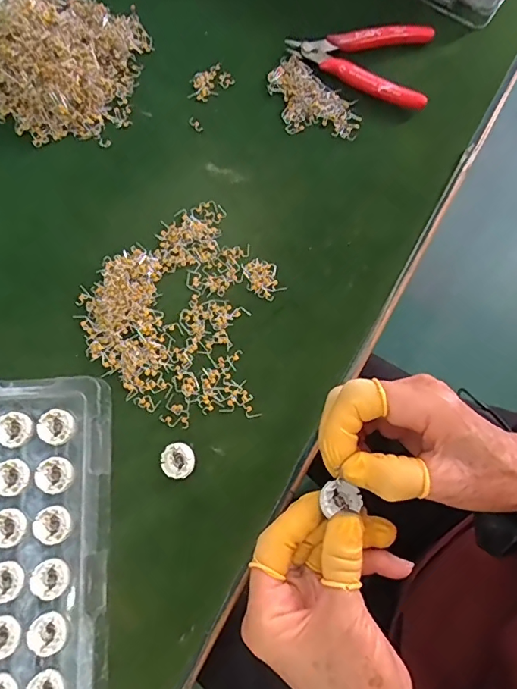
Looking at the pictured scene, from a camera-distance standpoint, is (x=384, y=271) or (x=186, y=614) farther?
(x=384, y=271)

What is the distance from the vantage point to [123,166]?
38.7cm

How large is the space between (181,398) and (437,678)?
277 millimetres

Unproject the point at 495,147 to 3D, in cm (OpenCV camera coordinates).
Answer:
(60.8, -50.5, 123.4)

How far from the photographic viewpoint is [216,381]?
343 millimetres

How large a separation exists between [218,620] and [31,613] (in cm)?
11.4

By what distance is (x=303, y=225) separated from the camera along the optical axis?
375 millimetres

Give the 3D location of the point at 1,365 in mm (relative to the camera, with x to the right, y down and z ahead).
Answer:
(-180, 15, 339)

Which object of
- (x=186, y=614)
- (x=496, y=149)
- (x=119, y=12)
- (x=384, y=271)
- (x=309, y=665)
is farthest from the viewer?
(x=496, y=149)

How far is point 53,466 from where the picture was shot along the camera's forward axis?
0.313 metres

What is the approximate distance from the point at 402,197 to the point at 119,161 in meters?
0.229

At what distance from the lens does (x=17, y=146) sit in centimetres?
38.9

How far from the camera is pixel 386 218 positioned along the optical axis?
1.248ft

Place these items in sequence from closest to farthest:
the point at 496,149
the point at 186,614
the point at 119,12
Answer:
the point at 186,614 → the point at 119,12 → the point at 496,149

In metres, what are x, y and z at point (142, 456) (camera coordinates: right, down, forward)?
(-0.079, 0.077, 0.327)

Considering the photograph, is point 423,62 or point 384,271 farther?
point 423,62

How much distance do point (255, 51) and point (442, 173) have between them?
7.41 inches

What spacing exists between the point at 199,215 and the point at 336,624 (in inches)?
11.42

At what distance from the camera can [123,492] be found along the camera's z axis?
32.1cm

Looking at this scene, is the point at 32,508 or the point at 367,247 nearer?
the point at 32,508

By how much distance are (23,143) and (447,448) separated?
383 millimetres

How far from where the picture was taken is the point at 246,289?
36.1 centimetres

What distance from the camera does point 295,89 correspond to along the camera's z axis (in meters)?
0.403
